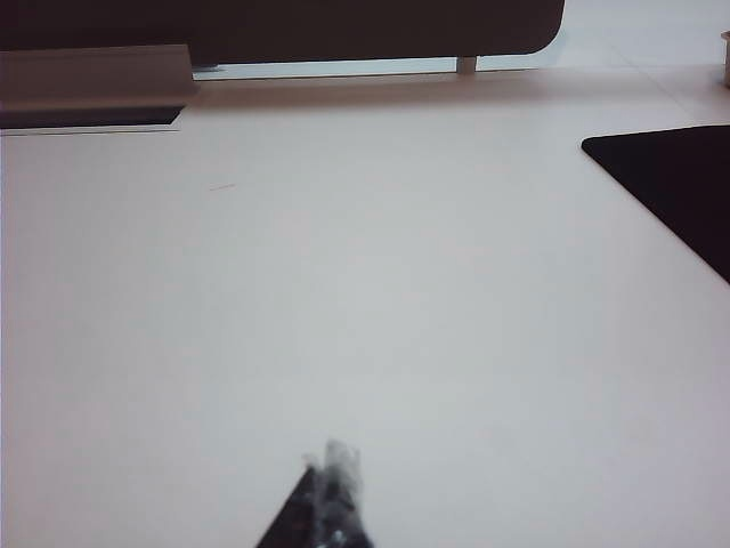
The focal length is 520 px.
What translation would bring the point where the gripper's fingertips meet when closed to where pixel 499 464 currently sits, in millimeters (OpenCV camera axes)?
(64, 46, 130)

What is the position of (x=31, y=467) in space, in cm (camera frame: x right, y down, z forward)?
(-15.2, 8.7, 23.2)

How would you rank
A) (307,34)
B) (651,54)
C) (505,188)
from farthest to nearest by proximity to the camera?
1. (651,54)
2. (307,34)
3. (505,188)

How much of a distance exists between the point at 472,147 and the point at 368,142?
0.097 m

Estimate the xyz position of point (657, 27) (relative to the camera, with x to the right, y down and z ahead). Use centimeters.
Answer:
(42.1, -35.9, 76.5)

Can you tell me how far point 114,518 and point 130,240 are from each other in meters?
0.214

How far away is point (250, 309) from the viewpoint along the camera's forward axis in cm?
31.0

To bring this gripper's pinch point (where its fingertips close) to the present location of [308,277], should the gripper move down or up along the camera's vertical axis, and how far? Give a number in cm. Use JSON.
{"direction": "up", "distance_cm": 3.4}

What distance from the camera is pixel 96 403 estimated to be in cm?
25.9

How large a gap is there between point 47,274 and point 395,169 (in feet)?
0.888

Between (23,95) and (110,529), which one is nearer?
(110,529)

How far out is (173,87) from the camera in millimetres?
604

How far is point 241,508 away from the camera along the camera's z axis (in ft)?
0.703

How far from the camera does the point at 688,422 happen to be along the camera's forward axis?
239 mm

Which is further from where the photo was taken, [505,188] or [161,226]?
[505,188]

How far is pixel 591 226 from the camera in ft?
1.204

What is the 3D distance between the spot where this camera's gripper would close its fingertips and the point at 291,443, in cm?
15.0

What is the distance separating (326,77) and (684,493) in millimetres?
577

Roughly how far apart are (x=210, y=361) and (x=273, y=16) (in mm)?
456

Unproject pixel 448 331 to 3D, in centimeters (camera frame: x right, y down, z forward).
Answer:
(4.3, 3.3, 29.1)

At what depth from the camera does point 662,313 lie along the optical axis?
297mm

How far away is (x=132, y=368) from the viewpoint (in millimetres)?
277

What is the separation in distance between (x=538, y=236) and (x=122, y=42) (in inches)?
21.01

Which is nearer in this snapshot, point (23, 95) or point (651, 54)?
point (23, 95)

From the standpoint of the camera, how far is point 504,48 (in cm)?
60.6

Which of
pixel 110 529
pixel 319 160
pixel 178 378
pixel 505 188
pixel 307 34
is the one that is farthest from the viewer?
pixel 307 34

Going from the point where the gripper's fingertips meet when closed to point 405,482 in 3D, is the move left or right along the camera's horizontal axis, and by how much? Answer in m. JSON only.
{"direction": "right", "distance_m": 0.023}
